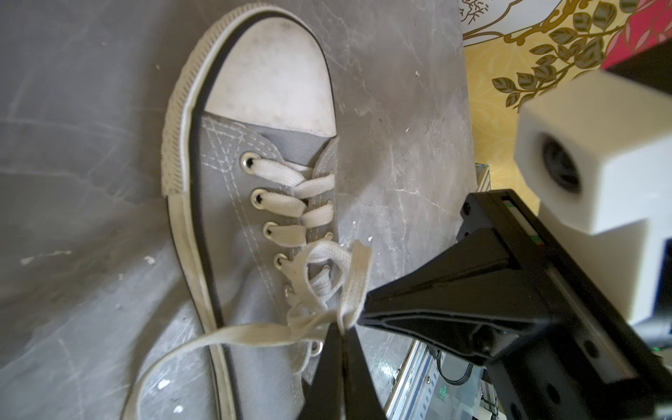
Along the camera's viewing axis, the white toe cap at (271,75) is 102 mm out.
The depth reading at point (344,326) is 85 mm.
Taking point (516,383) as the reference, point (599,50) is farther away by 246 mm.
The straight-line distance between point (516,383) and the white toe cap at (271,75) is 180 mm.
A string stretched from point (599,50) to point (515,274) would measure 485 mm.
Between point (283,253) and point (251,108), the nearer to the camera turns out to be point (251,108).
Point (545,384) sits 108 mm from the camera.
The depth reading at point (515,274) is 106 mm.
